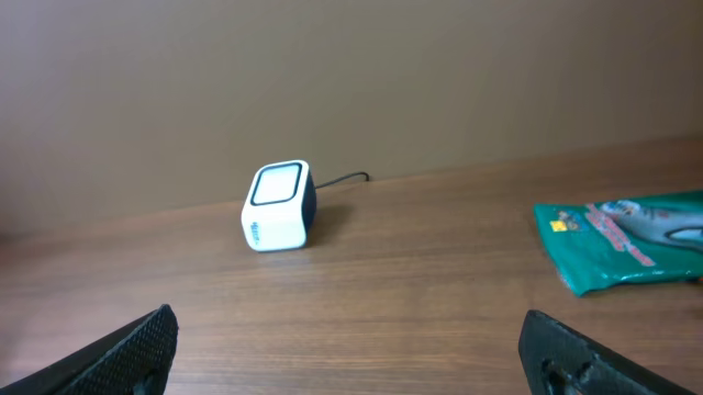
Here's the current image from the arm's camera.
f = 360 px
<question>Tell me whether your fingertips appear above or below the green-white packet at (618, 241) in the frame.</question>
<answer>below</answer>
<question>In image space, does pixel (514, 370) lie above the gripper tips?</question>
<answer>no</answer>
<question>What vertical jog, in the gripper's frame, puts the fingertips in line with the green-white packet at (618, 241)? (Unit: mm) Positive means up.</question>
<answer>-112</answer>
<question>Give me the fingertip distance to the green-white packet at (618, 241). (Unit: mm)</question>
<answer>363</answer>
